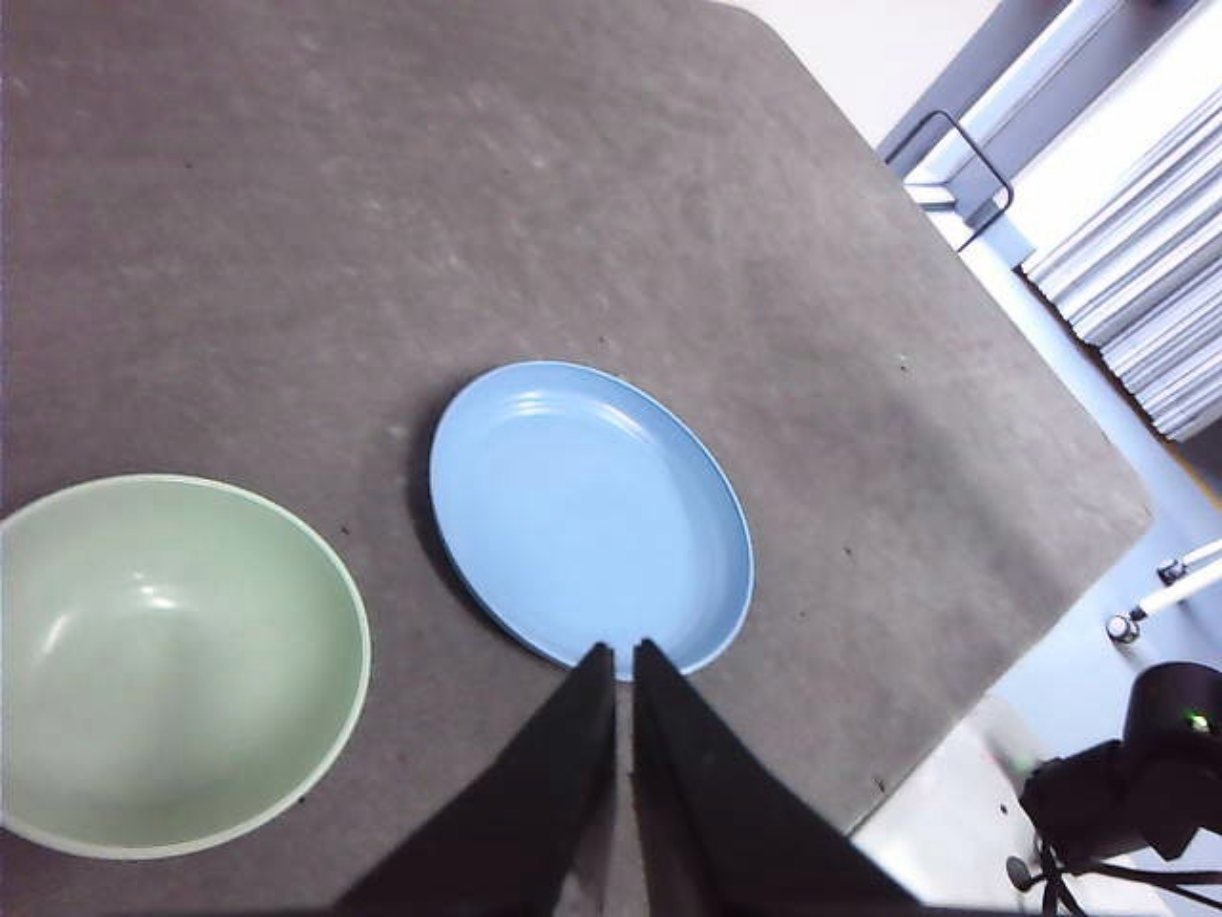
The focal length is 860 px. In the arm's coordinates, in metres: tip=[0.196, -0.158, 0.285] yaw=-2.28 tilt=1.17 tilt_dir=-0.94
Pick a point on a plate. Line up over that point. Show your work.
Plate: at (590, 511)
Going straight down, the gripper lands: below the picture
Gap right in the picture ≈ 0.106 m
Gap up in the picture ≈ 0.256 m
Picture right, in the arm's axes = (cos(yaw), sin(yaw)) = (cos(-2.28), sin(-2.28)) = (-0.651, -0.759)
Picture up, in the arm's axes = (-sin(yaw), cos(yaw)) = (0.759, -0.651)
Move = gap right × picture right + gap up × picture up = 0.106 × (-0.651, -0.759) + 0.256 × (0.759, -0.651) = (0.125, -0.247) m
Target = tip + move = (0.196, -0.158) + (0.125, -0.247) = (0.321, -0.405) m
Distance to move = √(0.125² + (-0.247)²) = 0.277 m
Lined up to begin with (within 0.02 m)? 0.277 ≥ 0.02, so no
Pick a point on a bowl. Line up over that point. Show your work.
Bowl: at (167, 656)
Going straight down, the gripper lands: below the picture
Gap right in the picture ≈ -0.073 m
Gap up in the picture ≈ 0.120 m
Picture right, in the arm's axes = (cos(yaw), sin(yaw)) = (cos(-2.28), sin(-2.28)) = (-0.651, -0.759)
Picture up, in the arm's axes = (-sin(yaw), cos(yaw)) = (0.759, -0.651)
Move = gap right × picture right + gap up × picture up = -0.073 × (-0.651, -0.759) + 0.120 × (0.759, -0.651) = (0.139, -0.023) m
Target = tip + move = (0.196, -0.158) + (0.139, -0.023) = (0.335, -0.181) m
Distance to move = √(0.139² + (-0.023)²) = 0.141 m
Lined up to begin with (within 0.02 m)? 0.141 ≥ 0.02, so no
